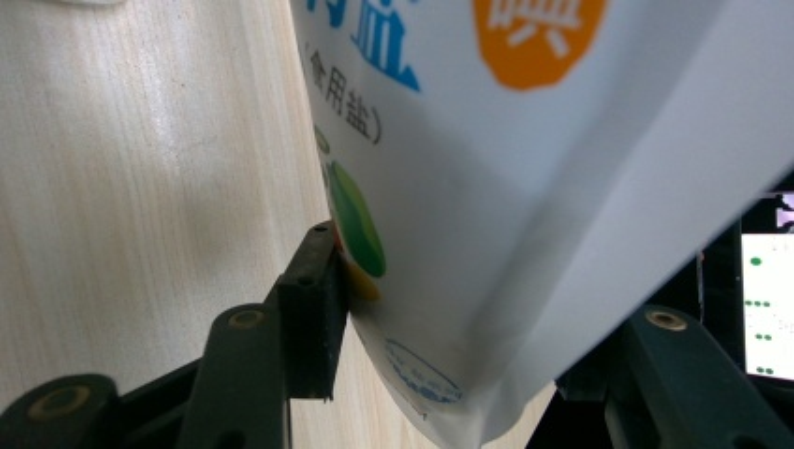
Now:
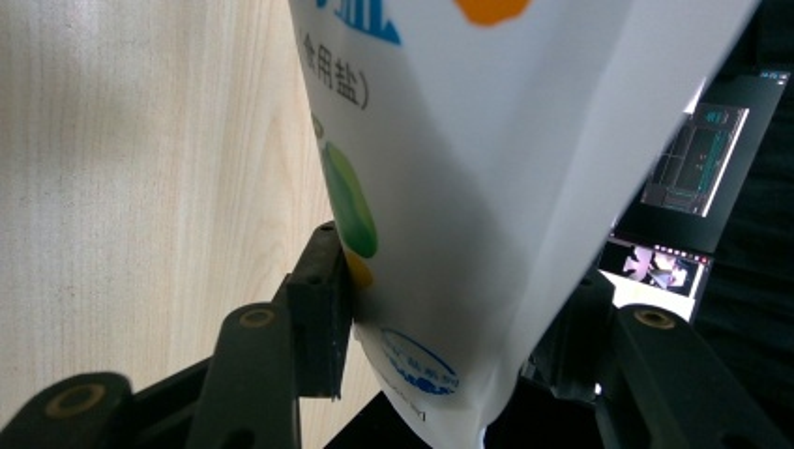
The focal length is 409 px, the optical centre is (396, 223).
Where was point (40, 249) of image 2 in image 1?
[171, 353]
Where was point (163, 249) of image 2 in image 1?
hidden
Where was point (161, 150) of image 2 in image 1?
[251, 232]
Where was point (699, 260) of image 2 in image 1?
out of view
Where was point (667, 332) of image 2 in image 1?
on the gripper
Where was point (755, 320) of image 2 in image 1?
out of view
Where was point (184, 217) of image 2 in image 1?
hidden
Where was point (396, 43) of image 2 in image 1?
moved
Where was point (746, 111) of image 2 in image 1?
out of view
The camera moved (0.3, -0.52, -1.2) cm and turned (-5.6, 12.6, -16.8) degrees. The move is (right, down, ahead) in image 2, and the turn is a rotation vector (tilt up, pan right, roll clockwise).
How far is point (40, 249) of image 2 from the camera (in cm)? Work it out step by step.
In image 1: (171, 353)
Lens distortion: small
With the camera's turn undone = (171, 353) rotated by (5.6, -12.6, 16.8) degrees = (14, 234)
Shift in x = 14 - 40 = -26 px
Pixels from centre = 14 - 396 = -382 px
Depth = (focal length · move right - pixels from centre · move ahead) / shift = (409 · 0.3 - (-382) · (-1.2)) / (-26) = (122.7 - 458.4) / (-26) = -335.7 / (-26) = 12.9 cm
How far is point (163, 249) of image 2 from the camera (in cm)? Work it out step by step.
In image 1: hidden, so can't triangulate
Depth by eye ≈ 17.7 cm
